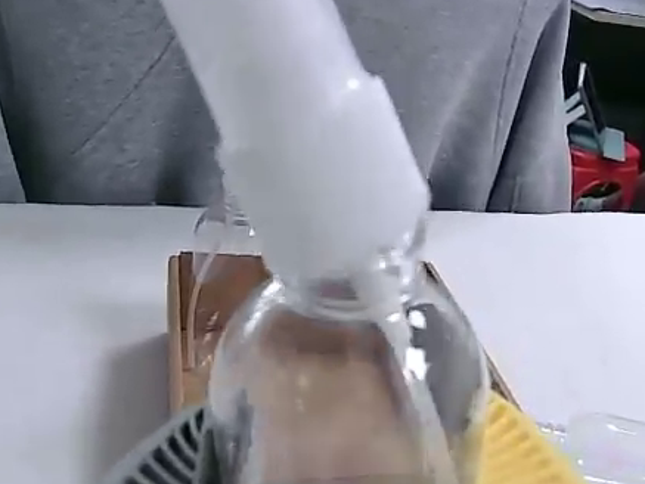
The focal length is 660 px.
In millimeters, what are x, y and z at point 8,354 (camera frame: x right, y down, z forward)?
(-162, 58, 342)

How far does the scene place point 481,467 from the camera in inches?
3.82

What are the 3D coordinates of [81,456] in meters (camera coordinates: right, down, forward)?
(-0.108, 0.097, 0.298)

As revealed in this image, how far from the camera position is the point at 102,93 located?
439 millimetres

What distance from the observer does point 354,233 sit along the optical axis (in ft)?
0.27

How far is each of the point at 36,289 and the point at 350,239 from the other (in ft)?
1.15

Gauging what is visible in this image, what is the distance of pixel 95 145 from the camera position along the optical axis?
45.5cm

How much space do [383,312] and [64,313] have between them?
1.074 feet

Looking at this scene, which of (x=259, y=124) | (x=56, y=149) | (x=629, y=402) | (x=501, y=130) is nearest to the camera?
(x=259, y=124)

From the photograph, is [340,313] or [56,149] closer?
[340,313]

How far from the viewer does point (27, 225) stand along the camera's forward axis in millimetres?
442

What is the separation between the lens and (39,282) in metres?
0.39

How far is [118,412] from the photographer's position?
0.32 meters

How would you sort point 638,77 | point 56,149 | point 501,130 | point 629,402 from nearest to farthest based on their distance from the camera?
1. point 629,402
2. point 56,149
3. point 501,130
4. point 638,77

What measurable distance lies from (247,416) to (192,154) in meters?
0.40

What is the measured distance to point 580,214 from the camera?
58.3 cm

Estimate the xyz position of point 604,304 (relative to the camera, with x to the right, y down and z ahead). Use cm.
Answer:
(19.7, 4.4, 46.6)

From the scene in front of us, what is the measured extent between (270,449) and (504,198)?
52.7 cm

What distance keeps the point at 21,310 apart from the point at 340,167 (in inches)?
13.46

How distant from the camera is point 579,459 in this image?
339 mm

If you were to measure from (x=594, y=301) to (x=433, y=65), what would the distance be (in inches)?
8.04

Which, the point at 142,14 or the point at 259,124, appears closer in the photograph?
the point at 259,124

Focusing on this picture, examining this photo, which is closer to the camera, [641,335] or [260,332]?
[260,332]
